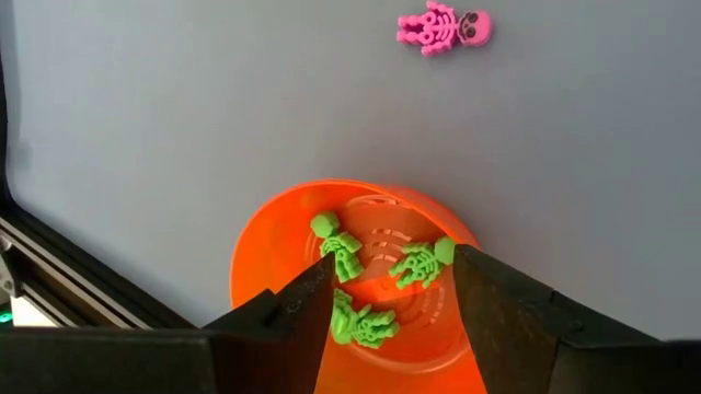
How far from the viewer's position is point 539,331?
0.202ft

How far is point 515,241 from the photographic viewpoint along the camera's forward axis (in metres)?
0.146

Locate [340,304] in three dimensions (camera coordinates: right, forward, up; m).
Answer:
(-0.007, 0.174, -0.051)

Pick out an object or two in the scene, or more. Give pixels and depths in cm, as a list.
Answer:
- orange bowl (274, 229): 15.9 cm
- pink skeleton (445, 26): 12.8 cm

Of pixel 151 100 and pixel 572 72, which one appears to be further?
pixel 151 100

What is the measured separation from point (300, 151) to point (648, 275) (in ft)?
0.506

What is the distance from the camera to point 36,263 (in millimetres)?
300

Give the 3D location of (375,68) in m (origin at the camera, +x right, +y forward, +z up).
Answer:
(0.009, 0.154, 0.058)

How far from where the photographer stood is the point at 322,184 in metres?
0.137

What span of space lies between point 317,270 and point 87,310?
301 mm

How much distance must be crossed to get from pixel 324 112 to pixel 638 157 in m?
0.125

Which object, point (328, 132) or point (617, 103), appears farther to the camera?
point (328, 132)

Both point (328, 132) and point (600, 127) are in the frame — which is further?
point (328, 132)

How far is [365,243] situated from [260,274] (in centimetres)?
5.2

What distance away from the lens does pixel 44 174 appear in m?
0.290

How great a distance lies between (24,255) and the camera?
311 mm

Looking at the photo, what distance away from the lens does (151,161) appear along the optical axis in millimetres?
230

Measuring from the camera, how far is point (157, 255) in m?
0.251
